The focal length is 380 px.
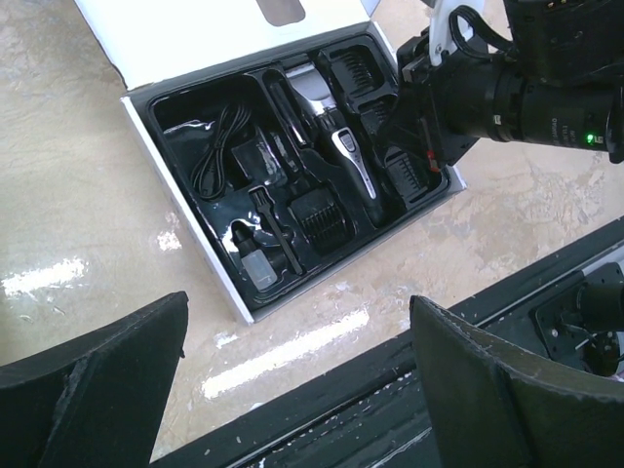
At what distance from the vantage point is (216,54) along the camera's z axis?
0.324 m

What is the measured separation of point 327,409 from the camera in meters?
0.374

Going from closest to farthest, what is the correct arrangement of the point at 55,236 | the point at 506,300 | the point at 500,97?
the point at 500,97 → the point at 55,236 → the point at 506,300

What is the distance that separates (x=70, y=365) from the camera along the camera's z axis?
78mm

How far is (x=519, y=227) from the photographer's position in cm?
51.6

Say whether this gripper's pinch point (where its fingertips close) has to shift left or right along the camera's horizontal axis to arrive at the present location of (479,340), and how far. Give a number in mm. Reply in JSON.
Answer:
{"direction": "right", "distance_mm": 49}

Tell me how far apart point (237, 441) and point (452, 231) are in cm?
33.3

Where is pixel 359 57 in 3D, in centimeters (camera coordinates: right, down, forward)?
(4.4, -19.3, 40.6)

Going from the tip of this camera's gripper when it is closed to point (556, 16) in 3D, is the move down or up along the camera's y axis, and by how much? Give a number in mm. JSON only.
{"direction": "up", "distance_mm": 126}

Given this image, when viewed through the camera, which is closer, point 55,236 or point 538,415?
point 538,415

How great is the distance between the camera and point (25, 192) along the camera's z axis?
0.310 metres

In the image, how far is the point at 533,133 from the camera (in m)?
0.242

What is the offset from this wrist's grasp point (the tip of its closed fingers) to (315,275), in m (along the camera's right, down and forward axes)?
(0.006, 0.009, 0.183)

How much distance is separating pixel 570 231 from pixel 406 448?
399 mm

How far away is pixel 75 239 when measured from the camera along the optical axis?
31.7 centimetres

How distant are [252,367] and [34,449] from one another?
0.299 metres

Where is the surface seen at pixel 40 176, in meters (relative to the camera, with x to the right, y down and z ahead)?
(-0.233, -0.051, 0.315)

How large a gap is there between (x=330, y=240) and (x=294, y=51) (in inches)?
7.43

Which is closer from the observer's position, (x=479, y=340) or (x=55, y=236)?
(x=479, y=340)

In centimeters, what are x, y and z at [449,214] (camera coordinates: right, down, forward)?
(16.4, -2.8, 47.3)

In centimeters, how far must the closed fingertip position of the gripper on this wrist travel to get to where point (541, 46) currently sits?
17.5

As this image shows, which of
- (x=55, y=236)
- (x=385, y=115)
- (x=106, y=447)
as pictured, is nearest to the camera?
(x=106, y=447)

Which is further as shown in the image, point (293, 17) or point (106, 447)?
point (293, 17)

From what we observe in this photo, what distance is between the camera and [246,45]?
1.106ft

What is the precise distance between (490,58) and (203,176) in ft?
0.822

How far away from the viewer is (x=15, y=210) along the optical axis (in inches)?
11.99

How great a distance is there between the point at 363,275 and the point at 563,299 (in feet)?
0.984
